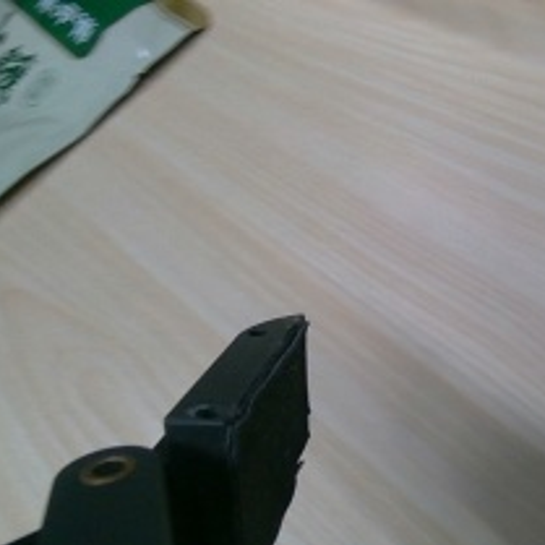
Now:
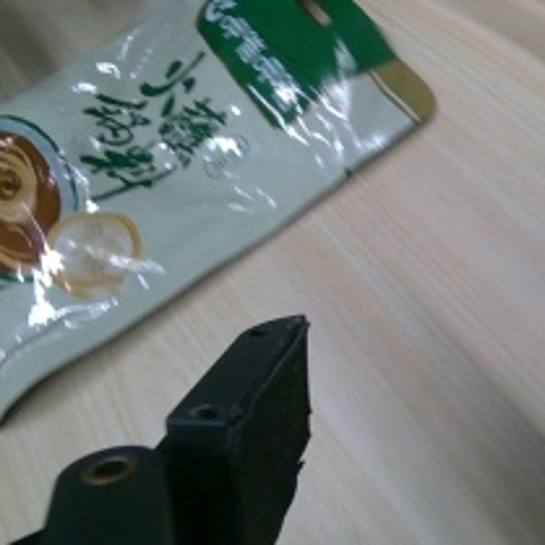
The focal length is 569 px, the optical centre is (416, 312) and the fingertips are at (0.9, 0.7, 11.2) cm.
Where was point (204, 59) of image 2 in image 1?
[13, 16]
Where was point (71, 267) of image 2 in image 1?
out of view
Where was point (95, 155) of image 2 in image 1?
out of view
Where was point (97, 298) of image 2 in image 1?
out of view
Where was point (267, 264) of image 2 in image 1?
[88, 167]
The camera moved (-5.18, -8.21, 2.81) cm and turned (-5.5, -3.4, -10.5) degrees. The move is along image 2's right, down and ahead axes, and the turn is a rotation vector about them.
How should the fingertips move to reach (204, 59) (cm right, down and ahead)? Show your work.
In image 1: (13, 16)
Lens distortion: small
Corrected for the turn = (13, 16) rotated by (5.5, 3.4, 10.5) degrees = (105, -113)
Parallax in y = -113 - 59 = -172 px
Pixels from centre = -113 - 312 = -425 px
Depth = (focal length * move down - pixels from centre * move ahead) / parallax = (569 * (-8.21) - (-425) * 2.81) / (-172) = (-4671.49 - (-1194.25)) / (-172) = -3477.24 / (-172) = 20.2 cm
Right of the camera = (x - centre x) * depth / focal length = (204 - 416) * 20.2 / 569 = -7.5 cm
Down from the camera = (y - centre y) * depth / focal length = (59 - 312) * 20.2 / 569 = -9.0 cm
Offset = (right, down, depth) - fingertips = (-7.5, -9.0, 20.2) - (0.9, 0.7, 11.2) = (-8.4, -9.7, 9.0) cm
Between the fingers? no
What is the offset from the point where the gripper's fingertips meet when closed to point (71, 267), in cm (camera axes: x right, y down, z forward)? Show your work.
In image 1: out of view, so can't triangulate
Depth by eye: about 18.0 cm
Right of the camera = (x - centre x) * depth / focal length = (71 - 416) * 18.0 / 569 = -10.9 cm
Down from the camera = (y - centre y) * depth / focal length = (267 - 312) * 18.0 / 569 = -1.4 cm
Offset = (right, down, depth) - fingertips = (-10.9, -1.4, 18.0) - (0.9, 0.7, 11.2) = (-11.8, -2.1, 6.8) cm
Between the fingers? no
